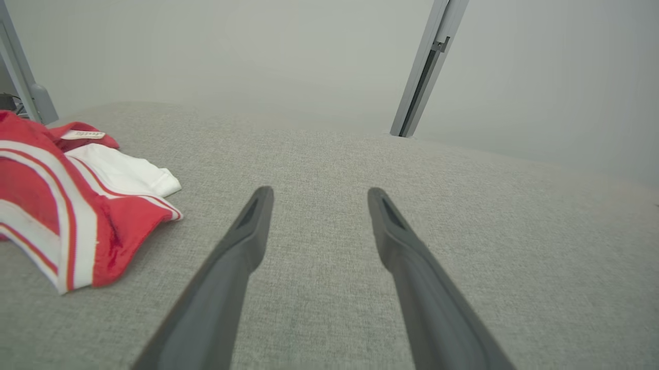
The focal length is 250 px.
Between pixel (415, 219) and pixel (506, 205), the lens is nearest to pixel (415, 219).
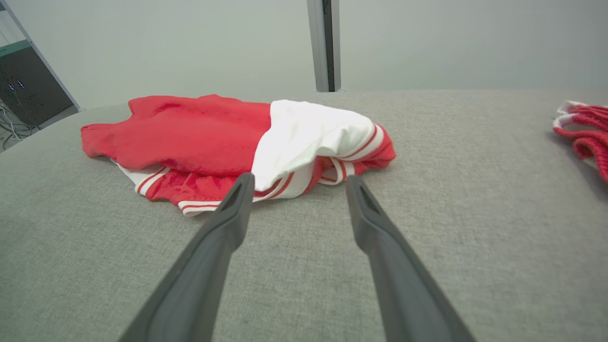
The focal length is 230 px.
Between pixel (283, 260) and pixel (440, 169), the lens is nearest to pixel (283, 260).
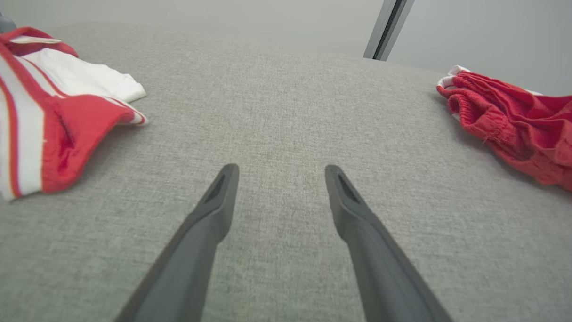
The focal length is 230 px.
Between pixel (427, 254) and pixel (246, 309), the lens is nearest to pixel (246, 309).
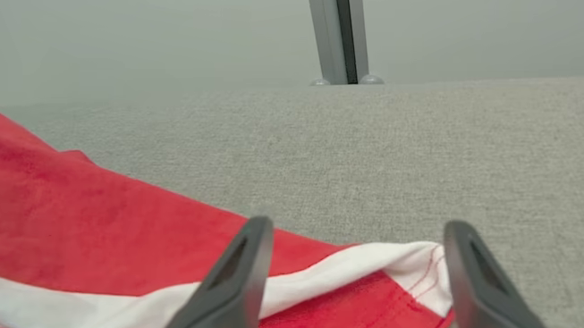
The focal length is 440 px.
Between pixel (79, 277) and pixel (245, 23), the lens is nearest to pixel (79, 277).
